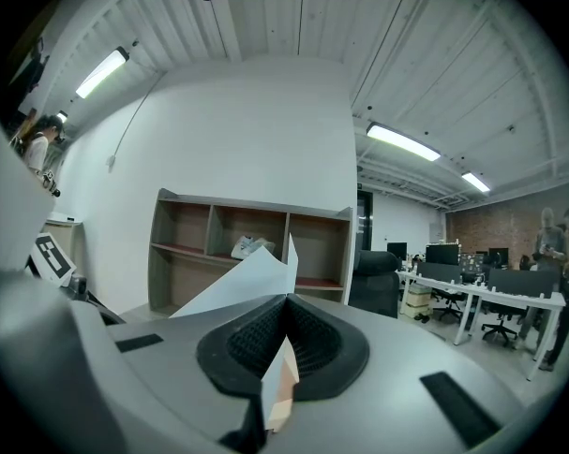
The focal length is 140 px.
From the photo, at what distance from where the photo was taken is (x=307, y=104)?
733 mm

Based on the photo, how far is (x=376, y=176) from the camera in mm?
2866

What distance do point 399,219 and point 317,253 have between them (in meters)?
3.85

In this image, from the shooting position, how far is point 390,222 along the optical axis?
10.371 feet

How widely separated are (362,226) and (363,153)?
193.9 centimetres

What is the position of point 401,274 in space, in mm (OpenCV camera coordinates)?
(2170, 893, 2101)

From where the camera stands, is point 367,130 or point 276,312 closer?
point 276,312

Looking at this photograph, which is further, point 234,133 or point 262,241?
point 234,133

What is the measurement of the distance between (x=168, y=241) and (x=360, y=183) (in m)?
3.55

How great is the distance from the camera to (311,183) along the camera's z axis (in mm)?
673

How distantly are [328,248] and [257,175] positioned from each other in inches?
19.60

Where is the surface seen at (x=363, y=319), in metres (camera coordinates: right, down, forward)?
(0.042, 0.050, 0.062)

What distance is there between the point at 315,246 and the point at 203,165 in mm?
728

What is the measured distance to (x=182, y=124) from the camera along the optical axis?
71.1 cm

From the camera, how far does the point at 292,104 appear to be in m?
0.73

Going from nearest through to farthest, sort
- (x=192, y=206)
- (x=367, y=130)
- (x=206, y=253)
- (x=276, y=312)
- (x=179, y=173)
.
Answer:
(x=276, y=312) → (x=206, y=253) → (x=192, y=206) → (x=179, y=173) → (x=367, y=130)

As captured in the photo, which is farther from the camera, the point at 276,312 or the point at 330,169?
the point at 330,169

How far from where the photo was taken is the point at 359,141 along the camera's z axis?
1.87 metres

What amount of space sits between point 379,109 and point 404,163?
137.3cm

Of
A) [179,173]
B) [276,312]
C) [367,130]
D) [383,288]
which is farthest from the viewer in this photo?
[367,130]

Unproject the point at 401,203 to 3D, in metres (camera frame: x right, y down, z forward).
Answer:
(3.209, -0.640, 3.184)

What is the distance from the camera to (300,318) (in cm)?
8.9

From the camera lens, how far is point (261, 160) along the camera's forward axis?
68.3 cm
